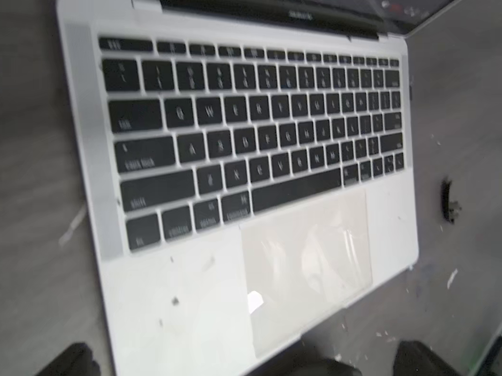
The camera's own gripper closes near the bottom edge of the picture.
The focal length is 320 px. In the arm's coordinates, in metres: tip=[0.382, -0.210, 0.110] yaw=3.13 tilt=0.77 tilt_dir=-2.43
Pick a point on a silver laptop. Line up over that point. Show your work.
Silver laptop: pixel (239, 17)
Going straight down, the gripper lands at: (141, 286)
Offset right in the image ≈ 0.058 m
Offset up in the image ≈ 0.146 m
Image right, in the arm's axes = (cos(yaw), sin(yaw)) = (cos(3.13), sin(3.13)) = (-1.000, 0.012)
Image up, in the arm's axes = (-sin(yaw), cos(yaw)) = (-0.012, -1.000)
Move = offset right × image right + offset up × image up = 0.058 × (-1.000, 0.012) + 0.146 × (-0.012, -1.000) = (-0.060, -0.145) m
Goal = tip + move = (0.382, -0.210) + (-0.060, -0.145) = (0.322, -0.355) m
Distance to move = √((-0.060)² + (-0.145)²) = 0.157 m
Lined up already (within 0.02 m)? 0.157 ≥ 0.02, so no
